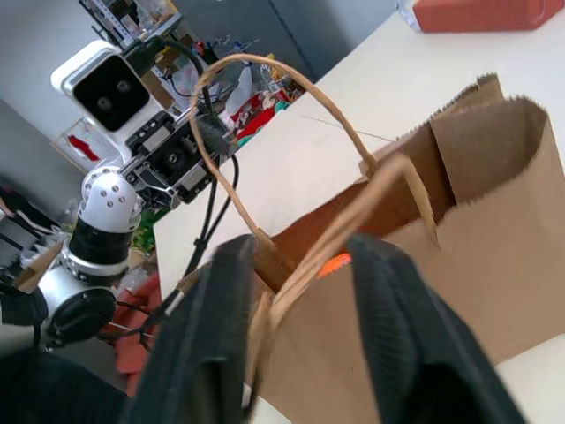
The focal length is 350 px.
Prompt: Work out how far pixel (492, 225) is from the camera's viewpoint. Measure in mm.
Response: 148

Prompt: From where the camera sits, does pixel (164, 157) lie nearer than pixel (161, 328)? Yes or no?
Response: No

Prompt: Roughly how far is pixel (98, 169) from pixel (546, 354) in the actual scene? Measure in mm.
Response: 362

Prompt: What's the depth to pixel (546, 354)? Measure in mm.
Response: 216

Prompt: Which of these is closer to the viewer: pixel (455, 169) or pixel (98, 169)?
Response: pixel (455, 169)

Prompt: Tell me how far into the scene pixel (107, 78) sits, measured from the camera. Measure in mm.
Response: 218

